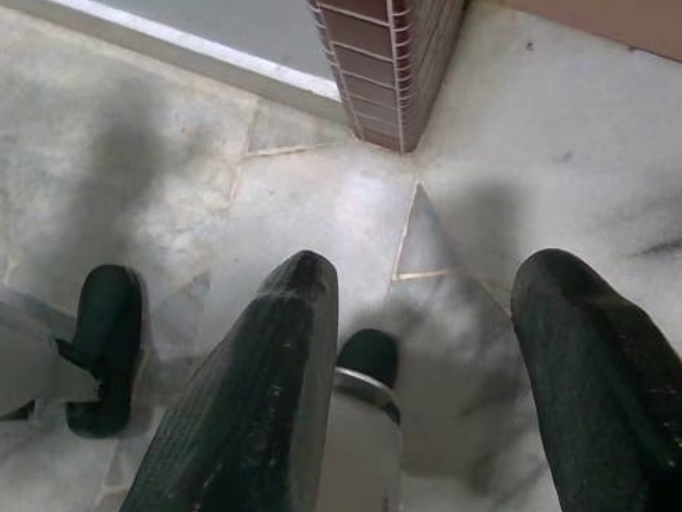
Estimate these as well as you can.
Which is farther from the spot the photo was taken from, the point at 473,315 or the point at 395,74?
A) the point at 395,74
B) the point at 473,315
B) the point at 473,315

The point at 638,237 is how far from the camera?
A) 122.2 cm
B) 243.5 cm
C) 61.3 cm
C) 61.3 cm

How far is the point at 452,332 from where the picture was taken?
A) 64.3 cm
B) 37.7 cm
A) 64.3 cm

How far back from the lens is the point at 636,244?
A) 20.9 cm
B) 35.8 cm
C) 61.3 cm
C) 61.3 cm

Under 40 cm from the camera, the point at 524,45?
A) No
B) Yes
A) No

In this picture, how far from the camera is the point at 196,108?
A) 34.5 cm
B) 69.2 cm
C) 138.7 cm
D) 277.8 cm
B) 69.2 cm

